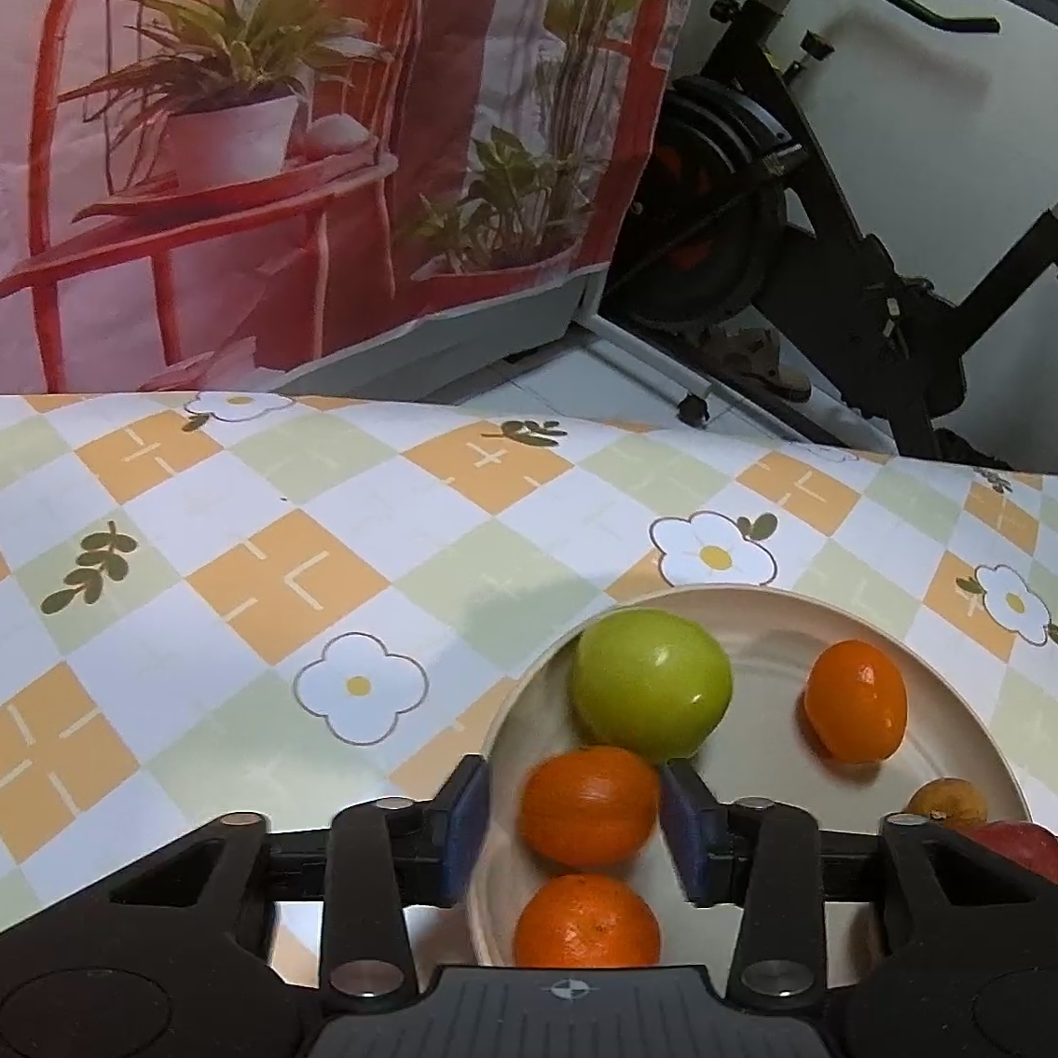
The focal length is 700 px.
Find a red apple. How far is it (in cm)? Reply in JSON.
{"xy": [1023, 843], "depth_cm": 16.1}
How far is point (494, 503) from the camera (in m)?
0.288
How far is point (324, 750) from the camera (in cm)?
20.4
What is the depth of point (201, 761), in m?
0.191
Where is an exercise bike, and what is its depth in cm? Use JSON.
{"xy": [707, 245], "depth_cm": 109.7}
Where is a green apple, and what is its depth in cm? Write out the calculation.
Position in the image: (650, 683)
Edges: (575, 654), (725, 712)
Span in pixels = sqrt((725 - 575)^2 + (712 - 654)^2) = 161 px
True span: about 4.6 cm
Distance = focal length * true span / span in pixels = 700 * 4.6 / 161 = 20.0 cm
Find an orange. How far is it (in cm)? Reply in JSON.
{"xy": [577, 918], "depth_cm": 15.7}
